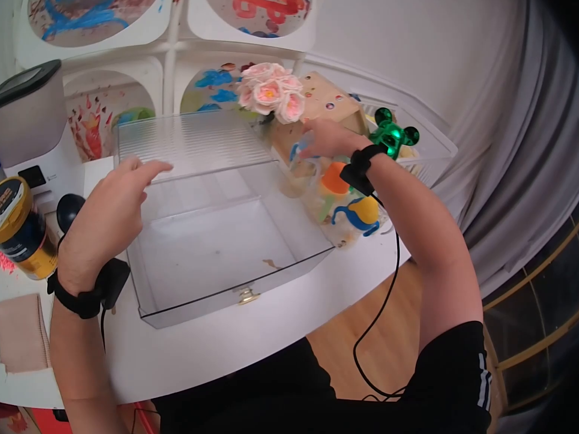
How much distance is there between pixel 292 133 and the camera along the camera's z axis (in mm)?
641

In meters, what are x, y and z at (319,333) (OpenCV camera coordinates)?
(0.167, 0.582, 1.045)

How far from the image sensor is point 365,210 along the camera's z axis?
44.5 cm

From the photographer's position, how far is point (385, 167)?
0.324 m

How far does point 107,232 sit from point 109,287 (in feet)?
0.309

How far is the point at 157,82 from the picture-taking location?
20.30 inches

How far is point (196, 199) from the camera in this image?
49.5cm

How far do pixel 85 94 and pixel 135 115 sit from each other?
0.190m

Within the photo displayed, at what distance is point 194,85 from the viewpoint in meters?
0.630

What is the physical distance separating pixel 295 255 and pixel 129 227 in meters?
0.352

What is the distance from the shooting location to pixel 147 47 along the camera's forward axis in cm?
40.2

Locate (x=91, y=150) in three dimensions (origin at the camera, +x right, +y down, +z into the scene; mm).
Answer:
(-635, -214, 517)

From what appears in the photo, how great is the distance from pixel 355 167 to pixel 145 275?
42.0 centimetres

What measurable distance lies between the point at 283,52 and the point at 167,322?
0.846 m

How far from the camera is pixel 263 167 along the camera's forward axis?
0.631 meters

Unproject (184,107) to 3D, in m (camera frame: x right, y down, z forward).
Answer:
(-0.346, -0.372, 0.654)

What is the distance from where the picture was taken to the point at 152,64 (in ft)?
1.519

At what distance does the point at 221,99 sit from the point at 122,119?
370 mm
